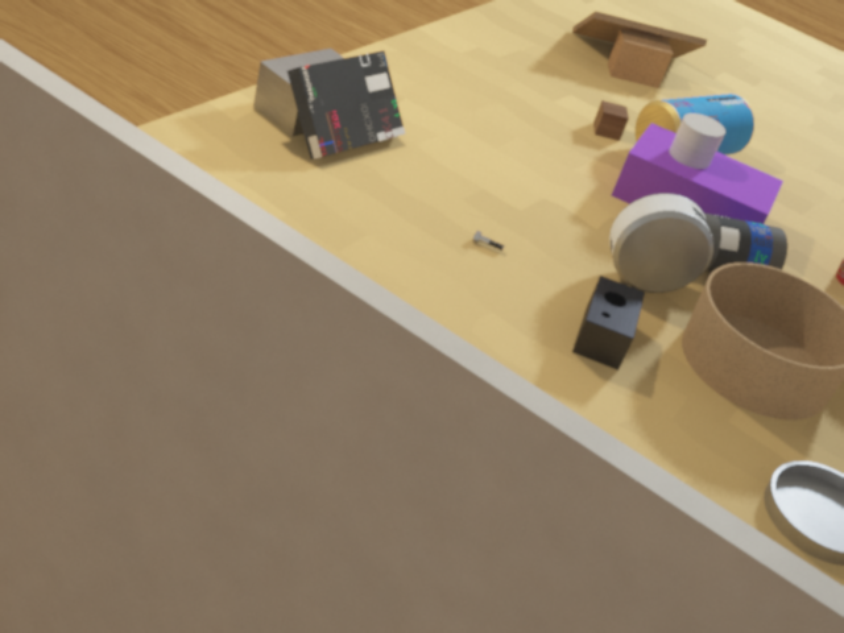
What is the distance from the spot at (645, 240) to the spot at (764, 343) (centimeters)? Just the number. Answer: 13.6
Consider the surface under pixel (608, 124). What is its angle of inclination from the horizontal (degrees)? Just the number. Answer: 90
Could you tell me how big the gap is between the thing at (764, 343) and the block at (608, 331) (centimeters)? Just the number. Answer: 4.4
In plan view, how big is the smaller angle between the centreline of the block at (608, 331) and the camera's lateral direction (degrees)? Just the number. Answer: 72
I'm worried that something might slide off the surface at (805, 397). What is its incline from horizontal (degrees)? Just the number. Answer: 88
